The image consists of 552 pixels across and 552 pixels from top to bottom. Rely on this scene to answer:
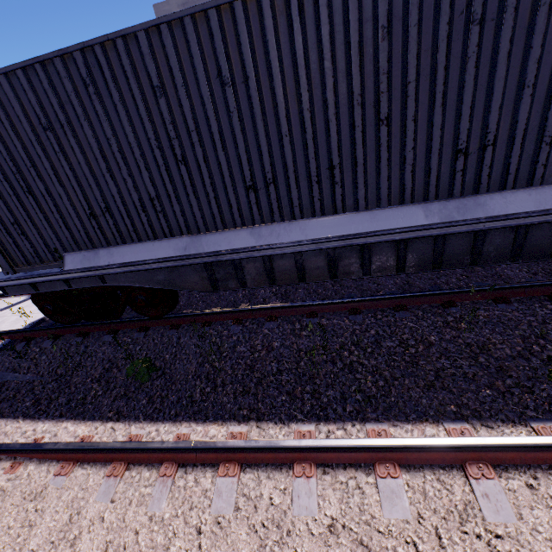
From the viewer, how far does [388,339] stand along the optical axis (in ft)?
12.8

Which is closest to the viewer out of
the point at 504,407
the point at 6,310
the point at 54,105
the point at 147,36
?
the point at 504,407

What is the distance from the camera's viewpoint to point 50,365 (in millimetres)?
4988

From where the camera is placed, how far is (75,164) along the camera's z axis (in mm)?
3846

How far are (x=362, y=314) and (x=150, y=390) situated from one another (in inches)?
132

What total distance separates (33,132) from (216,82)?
8.63 feet

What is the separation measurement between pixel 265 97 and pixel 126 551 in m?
4.56

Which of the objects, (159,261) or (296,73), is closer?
(296,73)

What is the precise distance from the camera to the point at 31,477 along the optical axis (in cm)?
298

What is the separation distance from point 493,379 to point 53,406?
5.68 metres

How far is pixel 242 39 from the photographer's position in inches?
115

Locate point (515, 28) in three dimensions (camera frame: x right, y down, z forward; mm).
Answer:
(2297, -2371, 2648)

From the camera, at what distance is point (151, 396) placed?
378cm

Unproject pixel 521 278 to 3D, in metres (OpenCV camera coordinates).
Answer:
(4.01, 0.04, 4.51)

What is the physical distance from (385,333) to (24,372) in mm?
6291

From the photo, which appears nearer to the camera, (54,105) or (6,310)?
(54,105)

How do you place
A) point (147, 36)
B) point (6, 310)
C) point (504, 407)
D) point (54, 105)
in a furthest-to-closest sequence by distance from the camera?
1. point (6, 310)
2. point (54, 105)
3. point (147, 36)
4. point (504, 407)

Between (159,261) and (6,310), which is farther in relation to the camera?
(6,310)

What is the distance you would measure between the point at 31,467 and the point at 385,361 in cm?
433

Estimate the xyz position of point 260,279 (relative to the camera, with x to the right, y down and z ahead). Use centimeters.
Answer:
(-24, 5, 421)

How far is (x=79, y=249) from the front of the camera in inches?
177

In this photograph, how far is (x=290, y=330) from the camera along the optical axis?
4.42 meters

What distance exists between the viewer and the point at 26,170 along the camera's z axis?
3982mm
